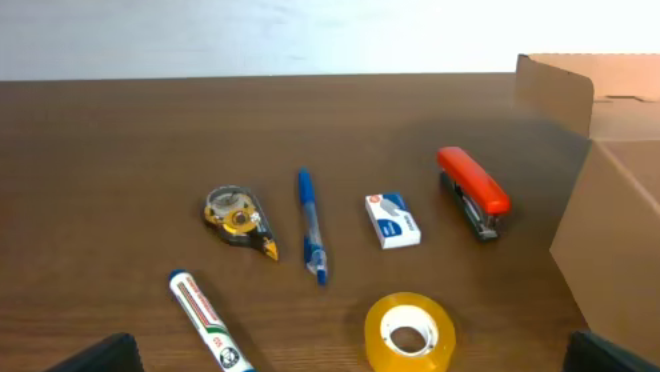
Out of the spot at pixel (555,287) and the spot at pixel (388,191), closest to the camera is the spot at pixel (555,287).
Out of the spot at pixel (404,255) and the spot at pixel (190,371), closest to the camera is the spot at pixel (190,371).
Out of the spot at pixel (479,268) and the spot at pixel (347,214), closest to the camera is the spot at pixel (479,268).
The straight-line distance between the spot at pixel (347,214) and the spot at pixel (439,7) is 0.34m.
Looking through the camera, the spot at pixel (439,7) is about 0.56m away.
